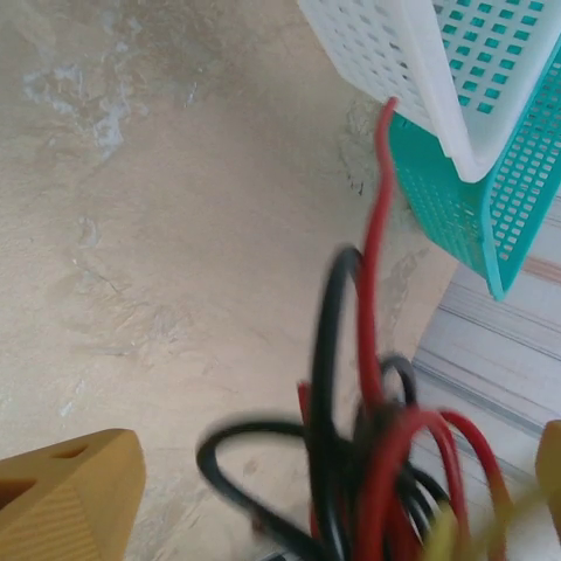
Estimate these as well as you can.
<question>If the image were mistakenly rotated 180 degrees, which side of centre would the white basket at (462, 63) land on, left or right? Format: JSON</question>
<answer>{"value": "left"}</answer>
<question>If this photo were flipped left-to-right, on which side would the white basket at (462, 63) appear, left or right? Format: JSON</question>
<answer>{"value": "left"}</answer>
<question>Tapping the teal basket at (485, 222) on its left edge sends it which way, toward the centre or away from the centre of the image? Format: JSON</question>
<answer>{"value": "away from the centre"}</answer>
